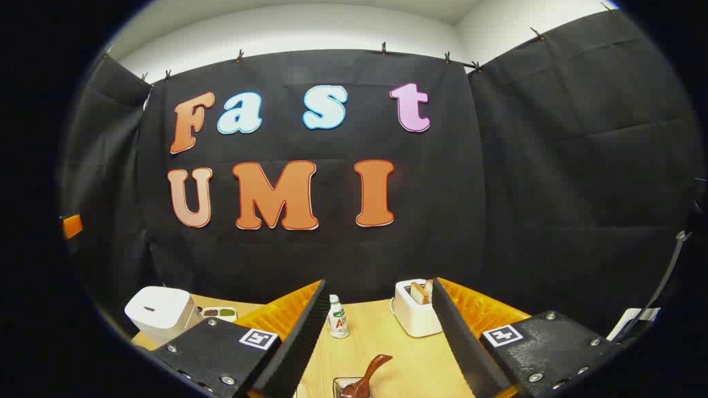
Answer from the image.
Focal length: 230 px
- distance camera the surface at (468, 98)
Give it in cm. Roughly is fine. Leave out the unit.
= 91
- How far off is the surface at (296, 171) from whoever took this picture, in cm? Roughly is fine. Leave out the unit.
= 84
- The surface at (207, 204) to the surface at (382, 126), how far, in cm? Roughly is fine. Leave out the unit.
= 87
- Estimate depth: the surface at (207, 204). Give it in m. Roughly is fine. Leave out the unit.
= 0.82
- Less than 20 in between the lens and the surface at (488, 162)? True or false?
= False.
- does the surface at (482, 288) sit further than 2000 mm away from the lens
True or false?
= False.
